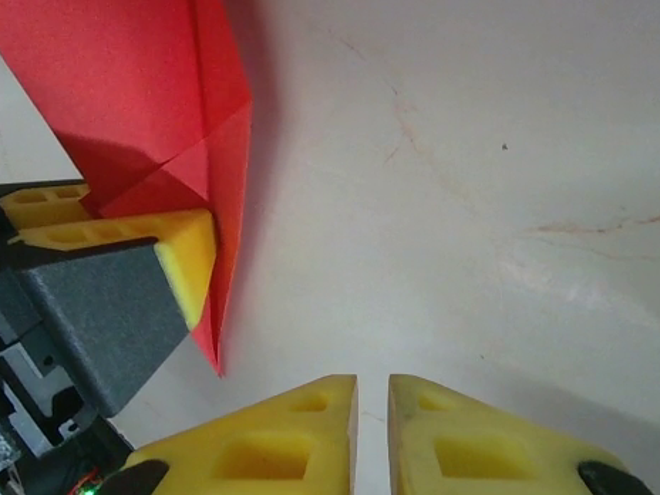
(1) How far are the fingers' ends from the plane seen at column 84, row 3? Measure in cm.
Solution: 12.5 cm
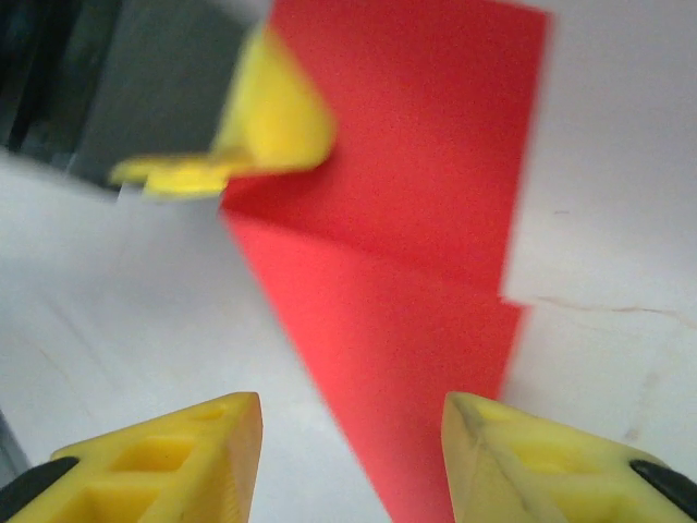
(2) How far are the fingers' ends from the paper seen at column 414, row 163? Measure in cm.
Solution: 9.3 cm
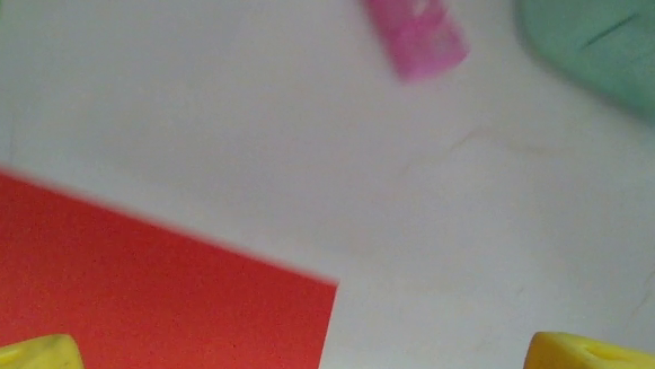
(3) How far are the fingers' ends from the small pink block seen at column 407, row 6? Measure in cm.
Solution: 22.7 cm
